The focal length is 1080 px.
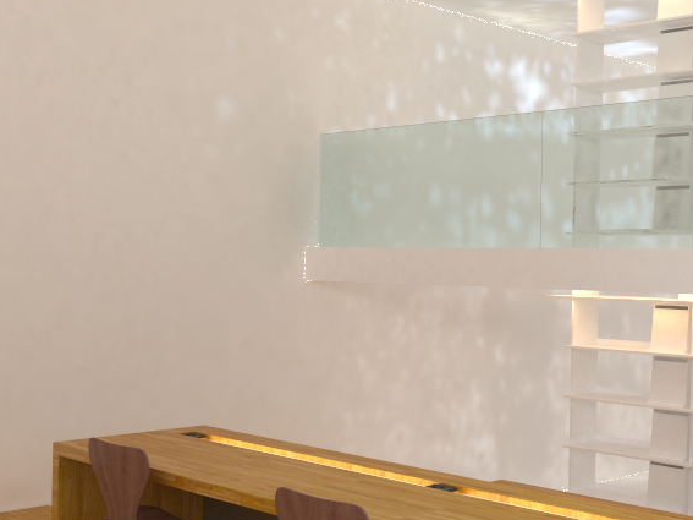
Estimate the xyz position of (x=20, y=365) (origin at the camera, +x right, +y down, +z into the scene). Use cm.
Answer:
(-175, 57, 586)

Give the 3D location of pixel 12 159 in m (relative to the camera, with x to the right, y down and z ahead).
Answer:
(-1.78, -0.53, 5.82)

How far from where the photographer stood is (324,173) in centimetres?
732

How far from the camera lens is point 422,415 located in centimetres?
812

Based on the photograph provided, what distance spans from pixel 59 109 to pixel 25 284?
3.22 feet

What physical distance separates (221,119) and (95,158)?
0.94 m

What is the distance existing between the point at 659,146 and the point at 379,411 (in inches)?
124

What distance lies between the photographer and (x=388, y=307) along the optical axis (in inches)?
309

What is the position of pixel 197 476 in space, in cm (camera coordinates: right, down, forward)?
(-52, 75, 378)

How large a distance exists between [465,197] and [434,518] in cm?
344

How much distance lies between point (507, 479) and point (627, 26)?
3.87 metres

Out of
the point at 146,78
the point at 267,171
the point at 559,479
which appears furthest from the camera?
the point at 559,479

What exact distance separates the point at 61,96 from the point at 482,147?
7.88ft

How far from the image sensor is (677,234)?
543cm

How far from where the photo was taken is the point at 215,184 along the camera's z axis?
676cm

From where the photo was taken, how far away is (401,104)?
792 centimetres

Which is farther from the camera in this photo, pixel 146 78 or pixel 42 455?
pixel 146 78

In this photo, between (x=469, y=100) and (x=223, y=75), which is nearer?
(x=223, y=75)

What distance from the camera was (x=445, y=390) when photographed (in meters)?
8.30

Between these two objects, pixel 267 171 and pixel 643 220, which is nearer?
pixel 643 220

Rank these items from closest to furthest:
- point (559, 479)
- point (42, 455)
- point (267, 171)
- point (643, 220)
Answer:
point (643, 220), point (42, 455), point (267, 171), point (559, 479)

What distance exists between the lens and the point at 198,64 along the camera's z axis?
665 cm

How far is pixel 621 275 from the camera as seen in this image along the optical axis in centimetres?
553
